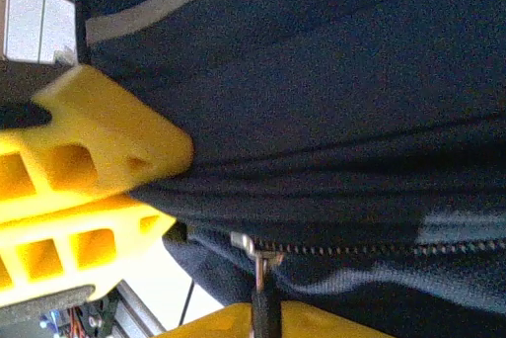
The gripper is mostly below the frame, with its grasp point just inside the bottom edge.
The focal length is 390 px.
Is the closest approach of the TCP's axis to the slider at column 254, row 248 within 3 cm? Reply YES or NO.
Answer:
YES.
